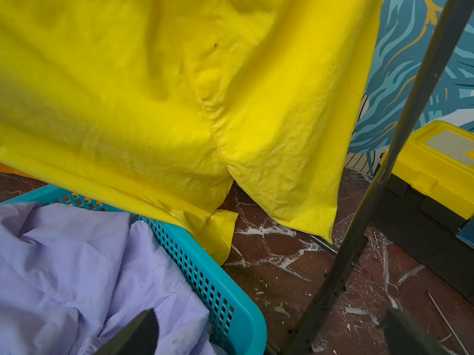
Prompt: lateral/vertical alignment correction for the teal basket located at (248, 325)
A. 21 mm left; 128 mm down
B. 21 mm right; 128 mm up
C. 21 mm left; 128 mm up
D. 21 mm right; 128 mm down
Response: A.

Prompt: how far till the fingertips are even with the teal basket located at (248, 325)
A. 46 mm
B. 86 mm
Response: B.

